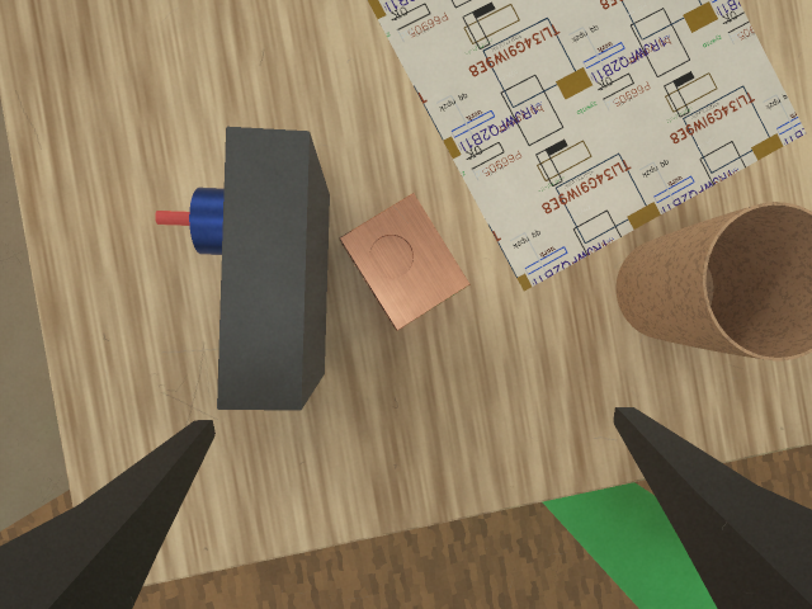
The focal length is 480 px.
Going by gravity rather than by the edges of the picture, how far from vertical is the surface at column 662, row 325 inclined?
4°
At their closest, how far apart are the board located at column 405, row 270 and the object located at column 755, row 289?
93 mm
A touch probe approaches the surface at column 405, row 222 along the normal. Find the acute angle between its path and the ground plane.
90°
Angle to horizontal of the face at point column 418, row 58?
0°
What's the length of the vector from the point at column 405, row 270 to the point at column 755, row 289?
195 mm
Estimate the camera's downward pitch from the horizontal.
85°
